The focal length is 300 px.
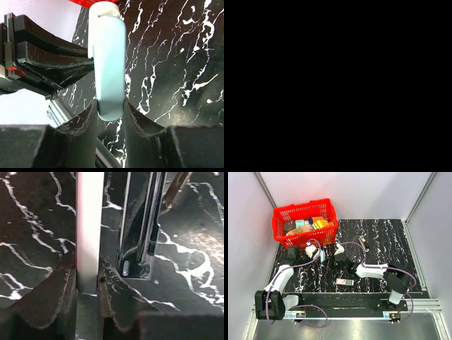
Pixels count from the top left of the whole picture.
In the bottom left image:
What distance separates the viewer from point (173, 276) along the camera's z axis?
24.4cm

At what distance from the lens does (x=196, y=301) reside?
246mm

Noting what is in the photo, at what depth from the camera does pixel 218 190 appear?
0.237 meters

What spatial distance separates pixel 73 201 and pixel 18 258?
6.5 cm

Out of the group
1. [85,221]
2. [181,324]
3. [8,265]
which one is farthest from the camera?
[8,265]

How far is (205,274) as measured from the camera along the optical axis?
0.800ft

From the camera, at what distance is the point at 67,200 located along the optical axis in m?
0.236

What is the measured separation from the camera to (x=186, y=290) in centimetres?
24.5

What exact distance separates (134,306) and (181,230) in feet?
0.539

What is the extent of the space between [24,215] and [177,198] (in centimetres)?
12.4

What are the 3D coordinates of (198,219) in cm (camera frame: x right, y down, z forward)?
(6.8, -2.9, 23.9)

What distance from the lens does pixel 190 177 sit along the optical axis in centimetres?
23.6

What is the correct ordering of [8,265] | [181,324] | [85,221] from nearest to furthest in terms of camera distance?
1. [181,324]
2. [85,221]
3. [8,265]

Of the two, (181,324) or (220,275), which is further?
(220,275)

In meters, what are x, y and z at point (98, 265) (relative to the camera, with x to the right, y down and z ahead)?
(-0.006, 0.004, 0.119)

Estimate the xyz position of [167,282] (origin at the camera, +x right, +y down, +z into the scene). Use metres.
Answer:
(0.044, 0.020, 0.244)

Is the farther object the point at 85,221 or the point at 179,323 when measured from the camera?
the point at 85,221

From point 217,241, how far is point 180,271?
0.038m

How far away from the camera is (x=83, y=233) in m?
0.108

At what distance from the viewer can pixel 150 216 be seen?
0.371ft

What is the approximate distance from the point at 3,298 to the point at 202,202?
0.179m

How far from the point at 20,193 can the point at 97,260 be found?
0.146 meters
